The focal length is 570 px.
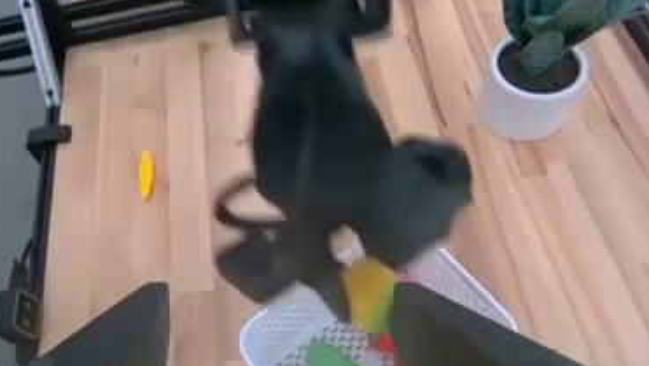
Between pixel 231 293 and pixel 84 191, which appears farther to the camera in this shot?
pixel 84 191

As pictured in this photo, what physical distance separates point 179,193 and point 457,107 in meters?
0.345

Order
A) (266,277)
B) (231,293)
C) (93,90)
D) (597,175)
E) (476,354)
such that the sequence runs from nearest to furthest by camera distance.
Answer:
(476,354), (266,277), (231,293), (597,175), (93,90)

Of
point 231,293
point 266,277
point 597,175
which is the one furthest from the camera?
point 597,175

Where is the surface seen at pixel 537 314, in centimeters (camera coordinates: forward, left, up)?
(57.4, -20.0, -12.6)

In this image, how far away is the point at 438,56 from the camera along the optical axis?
2.471 feet

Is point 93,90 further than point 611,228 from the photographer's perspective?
Yes

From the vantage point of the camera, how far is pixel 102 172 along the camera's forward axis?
2.229ft

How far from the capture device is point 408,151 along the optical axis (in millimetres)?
327

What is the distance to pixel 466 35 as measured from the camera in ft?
2.521

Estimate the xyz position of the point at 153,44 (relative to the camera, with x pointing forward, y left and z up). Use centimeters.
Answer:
(79.3, 24.6, 19.8)

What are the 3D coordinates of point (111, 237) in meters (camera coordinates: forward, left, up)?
(0.630, 0.248, -0.063)

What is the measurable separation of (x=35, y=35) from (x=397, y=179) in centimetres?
62.2

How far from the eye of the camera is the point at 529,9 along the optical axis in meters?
0.599

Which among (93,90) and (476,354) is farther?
(93,90)

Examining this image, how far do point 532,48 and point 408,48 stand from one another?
0.202 meters

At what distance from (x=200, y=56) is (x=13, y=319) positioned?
16.62 inches

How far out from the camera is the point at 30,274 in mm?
595

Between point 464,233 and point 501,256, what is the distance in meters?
0.042

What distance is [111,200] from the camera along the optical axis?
657mm

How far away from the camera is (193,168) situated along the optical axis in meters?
0.678

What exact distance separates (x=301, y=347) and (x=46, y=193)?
0.371m

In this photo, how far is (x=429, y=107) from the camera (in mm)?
710
